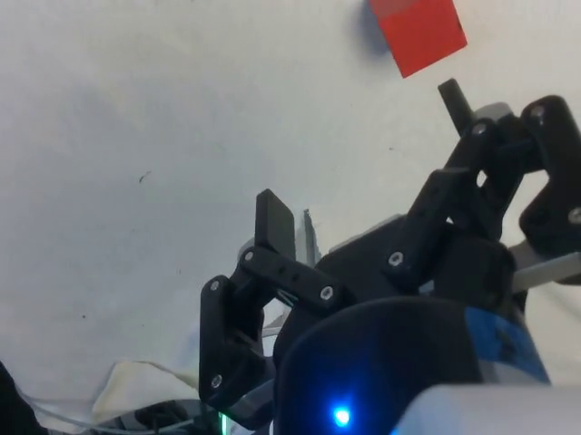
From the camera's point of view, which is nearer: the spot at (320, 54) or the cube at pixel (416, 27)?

the cube at pixel (416, 27)

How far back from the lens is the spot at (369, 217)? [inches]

about 21.7 in

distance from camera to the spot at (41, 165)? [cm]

about 49.2 cm

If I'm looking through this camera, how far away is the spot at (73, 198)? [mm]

about 518 mm

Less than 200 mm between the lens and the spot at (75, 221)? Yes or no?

no

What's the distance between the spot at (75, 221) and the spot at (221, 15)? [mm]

about 250 mm

